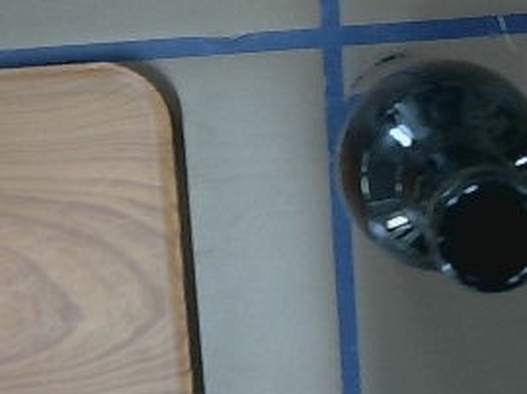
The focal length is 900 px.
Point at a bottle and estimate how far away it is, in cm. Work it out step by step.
Location: (432, 129)
Opposite edges: (420, 266), (486, 69)
Size in the image = sqrt((486 - 420)^2 + (266 - 69)^2) = 208 px
Actual size ≈ 7.0 cm
Depth = focal length * actual size / size in the image = 900 * 7.0 / 208 = 30.3 cm
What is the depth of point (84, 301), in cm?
46.7
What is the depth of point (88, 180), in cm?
45.8
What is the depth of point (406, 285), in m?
0.467
